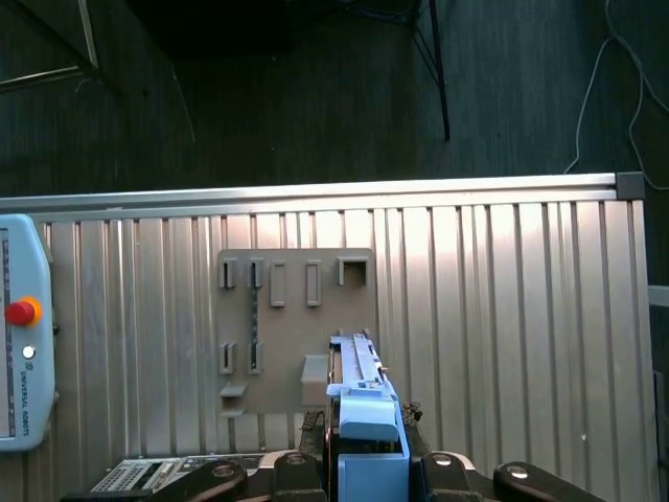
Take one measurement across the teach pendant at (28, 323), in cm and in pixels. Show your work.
True size ≈ 29.0 cm
Edges: (28, 214), (28, 450)
Size in pixels = 450 - 214 = 236 px
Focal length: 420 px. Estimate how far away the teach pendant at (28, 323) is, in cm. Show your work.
Distance from the camera = focal length × true size / size in pixels = 420 × 29.0 / 236 = 51.6 cm
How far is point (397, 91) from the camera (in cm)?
136.1
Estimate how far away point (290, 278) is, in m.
0.540
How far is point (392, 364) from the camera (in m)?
0.554
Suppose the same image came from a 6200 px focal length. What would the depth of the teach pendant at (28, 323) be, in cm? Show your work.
Distance from the camera = focal length × true size / size in pixels = 6200 × 29.0 / 236 = 761.9 cm
